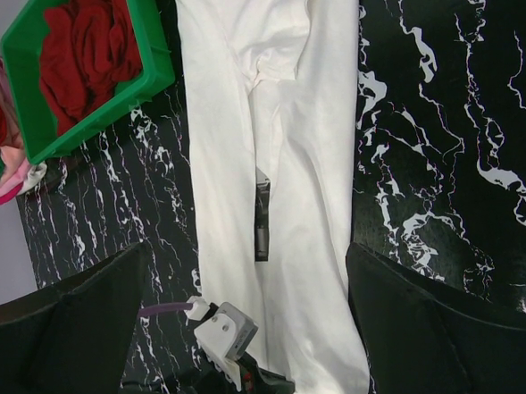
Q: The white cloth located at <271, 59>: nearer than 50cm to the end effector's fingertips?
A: yes
